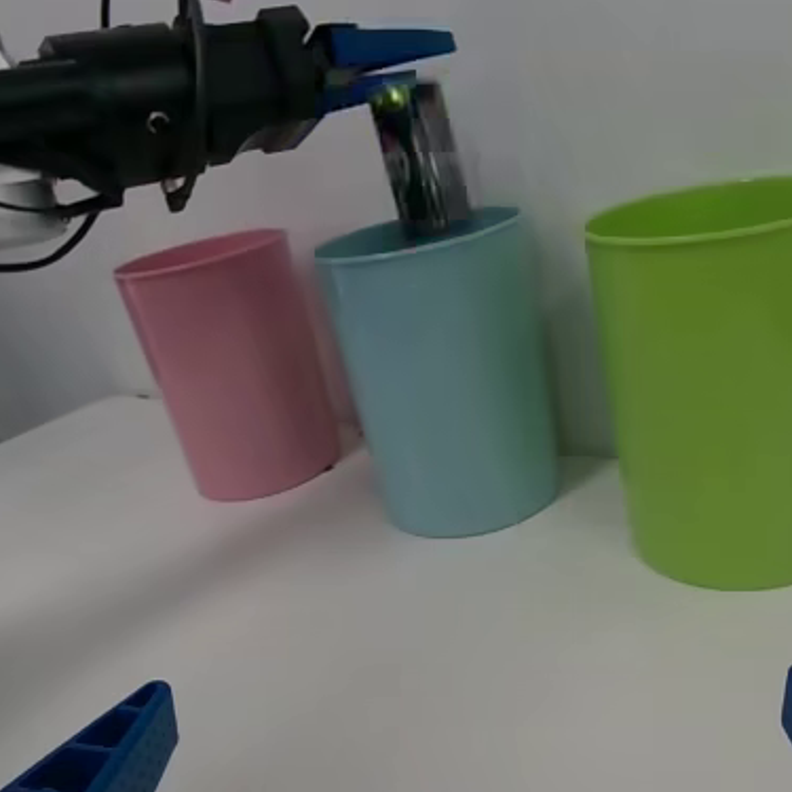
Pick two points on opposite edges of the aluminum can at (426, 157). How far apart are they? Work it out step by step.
Physical span ≈ 4.7 cm
Endpoints: (385, 168), (454, 150)
Span in the image = √((454 - 385)² + (168 - 150)²) = 71 px
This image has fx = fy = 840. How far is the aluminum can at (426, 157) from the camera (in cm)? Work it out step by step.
Depth = focal length × physical span / span in the image = 840 × 4.7 / 71 = 55.6 cm
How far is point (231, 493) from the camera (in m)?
0.740
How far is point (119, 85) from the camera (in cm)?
36.6
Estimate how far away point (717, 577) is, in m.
0.485
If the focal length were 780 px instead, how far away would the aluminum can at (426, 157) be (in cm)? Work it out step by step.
Depth = focal length × physical span / span in the image = 780 × 4.7 / 71 = 51.6 cm
